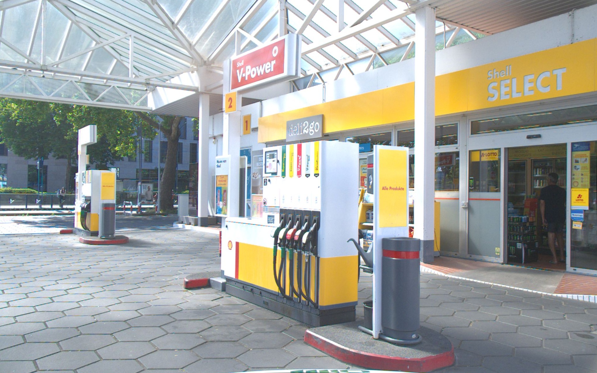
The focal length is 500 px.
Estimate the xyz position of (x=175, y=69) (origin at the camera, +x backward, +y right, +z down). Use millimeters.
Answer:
(-20593, -5231, -4460)

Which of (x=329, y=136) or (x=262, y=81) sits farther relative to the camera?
(x=329, y=136)

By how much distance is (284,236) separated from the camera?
18.9 feet

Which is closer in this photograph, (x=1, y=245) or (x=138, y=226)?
(x=1, y=245)

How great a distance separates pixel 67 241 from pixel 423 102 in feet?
36.0

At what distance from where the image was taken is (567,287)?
25.6 feet

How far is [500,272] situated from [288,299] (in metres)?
4.77

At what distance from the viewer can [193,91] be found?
1894 cm

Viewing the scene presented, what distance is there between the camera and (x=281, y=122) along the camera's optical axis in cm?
1555

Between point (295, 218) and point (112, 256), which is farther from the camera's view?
point (112, 256)

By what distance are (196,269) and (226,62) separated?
396cm

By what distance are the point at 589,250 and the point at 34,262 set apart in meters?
11.5

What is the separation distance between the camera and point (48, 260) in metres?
10.5

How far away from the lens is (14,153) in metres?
70.5

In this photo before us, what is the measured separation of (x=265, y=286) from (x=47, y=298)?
3.05m

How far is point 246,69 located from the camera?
23.4 ft

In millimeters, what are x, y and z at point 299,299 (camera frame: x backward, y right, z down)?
(-5909, -50, 1303)

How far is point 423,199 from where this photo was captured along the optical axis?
9.93 m

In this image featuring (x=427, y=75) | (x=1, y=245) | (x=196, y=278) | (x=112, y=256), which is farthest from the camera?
(x=1, y=245)

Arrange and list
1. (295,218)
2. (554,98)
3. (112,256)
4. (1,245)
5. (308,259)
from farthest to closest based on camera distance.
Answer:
(1,245) → (112,256) → (554,98) → (295,218) → (308,259)

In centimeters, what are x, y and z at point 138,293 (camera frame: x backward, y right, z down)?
(-741, -243, 155)

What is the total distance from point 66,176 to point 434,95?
243ft

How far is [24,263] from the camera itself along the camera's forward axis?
983 centimetres
